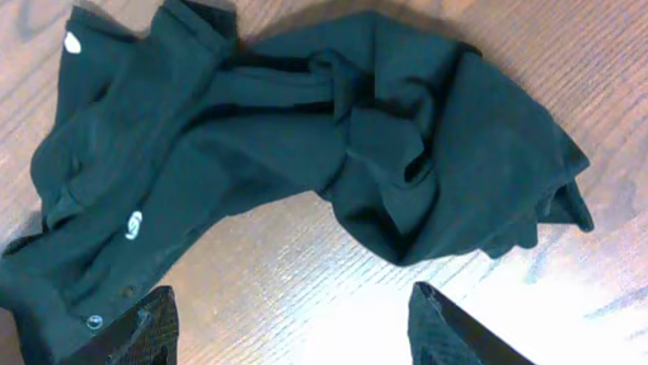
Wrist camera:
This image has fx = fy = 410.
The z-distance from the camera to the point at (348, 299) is 327 millimetres.
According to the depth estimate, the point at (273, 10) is 319 millimetres from the camera.
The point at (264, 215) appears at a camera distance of 333 millimetres.
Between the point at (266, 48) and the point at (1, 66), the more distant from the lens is the point at (1, 66).
